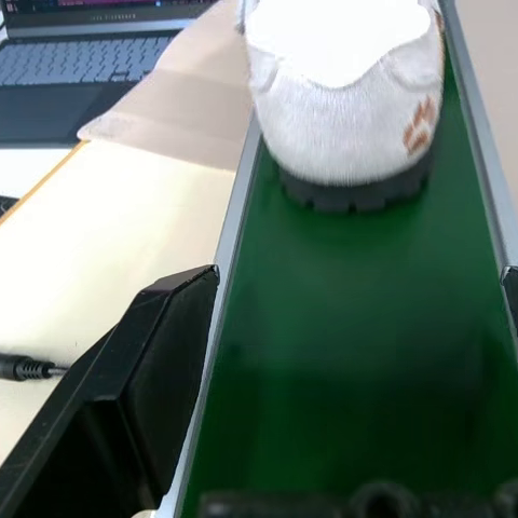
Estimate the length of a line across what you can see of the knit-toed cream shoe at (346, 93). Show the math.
Physical size ≈ 5.4 cm
Opposite edges: (250, 93), (441, 93)
Size in pixels = 441 - 250 = 191 px
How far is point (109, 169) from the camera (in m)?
0.257
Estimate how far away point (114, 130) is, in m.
0.282
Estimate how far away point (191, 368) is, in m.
0.082
